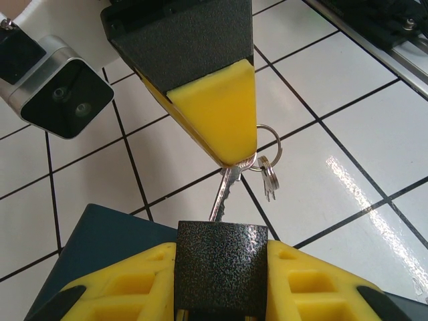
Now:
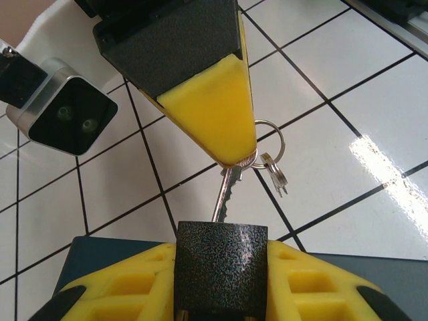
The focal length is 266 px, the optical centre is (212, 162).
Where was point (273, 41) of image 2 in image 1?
[265, 56]
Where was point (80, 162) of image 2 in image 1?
[54, 169]
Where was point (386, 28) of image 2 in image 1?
[373, 53]
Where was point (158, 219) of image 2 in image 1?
hidden
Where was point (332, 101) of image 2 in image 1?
[323, 120]
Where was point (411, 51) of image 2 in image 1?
[396, 77]
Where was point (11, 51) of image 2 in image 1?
moved
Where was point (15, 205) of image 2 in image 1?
out of view
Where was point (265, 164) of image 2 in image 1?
moved
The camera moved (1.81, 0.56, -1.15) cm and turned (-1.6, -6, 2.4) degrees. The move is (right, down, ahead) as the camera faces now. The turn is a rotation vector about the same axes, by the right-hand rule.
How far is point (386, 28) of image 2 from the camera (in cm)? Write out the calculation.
Match in image 1: (373, 53)
Lens distortion: small
Corrected for the turn = (373, 53) rotated by (1.6, 6, -2.4) degrees = (411, 28)
Parallax in x = 411 - 386 = 25 px
Pixels from centre = 411 - 212 = 199 px
Depth = (focal length × move right - pixels from centre × move ahead) / parallax = (266 × 1.81 - 199 × (-1.15)) / 25 = (481.46 - (-228.85)) / 25 = 710.31 / 25 = 28.4 cm
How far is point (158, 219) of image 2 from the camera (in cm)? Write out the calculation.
Match in image 1: hidden, so can't triangulate
Depth ≈ 27.8 cm
